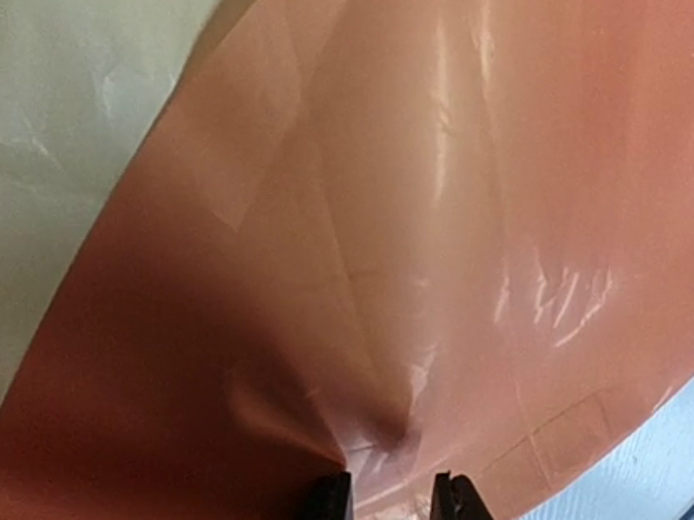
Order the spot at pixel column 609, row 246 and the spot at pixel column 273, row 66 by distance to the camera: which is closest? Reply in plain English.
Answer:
Depth-wise, of the spot at pixel column 609, row 246 and the spot at pixel column 273, row 66, the nearer is the spot at pixel column 273, row 66.
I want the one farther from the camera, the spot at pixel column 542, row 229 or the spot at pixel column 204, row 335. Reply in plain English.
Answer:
Between the spot at pixel column 542, row 229 and the spot at pixel column 204, row 335, the more distant from the lens is the spot at pixel column 542, row 229.
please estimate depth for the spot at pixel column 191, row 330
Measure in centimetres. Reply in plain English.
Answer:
The spot at pixel column 191, row 330 lies at roughly 7.4 centimeters from the camera.
